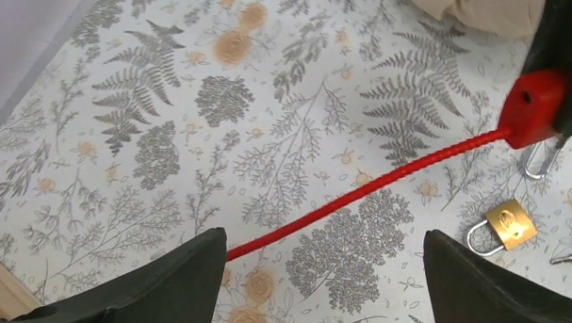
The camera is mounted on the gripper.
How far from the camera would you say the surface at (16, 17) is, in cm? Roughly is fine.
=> 48 centimetres
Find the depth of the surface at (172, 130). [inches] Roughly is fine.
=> 18 inches
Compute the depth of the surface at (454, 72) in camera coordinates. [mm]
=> 384 millimetres
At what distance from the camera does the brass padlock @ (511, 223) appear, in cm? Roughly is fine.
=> 33 centimetres
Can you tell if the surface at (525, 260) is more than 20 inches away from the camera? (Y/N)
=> N
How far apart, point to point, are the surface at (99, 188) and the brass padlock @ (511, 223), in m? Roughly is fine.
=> 0.41 metres
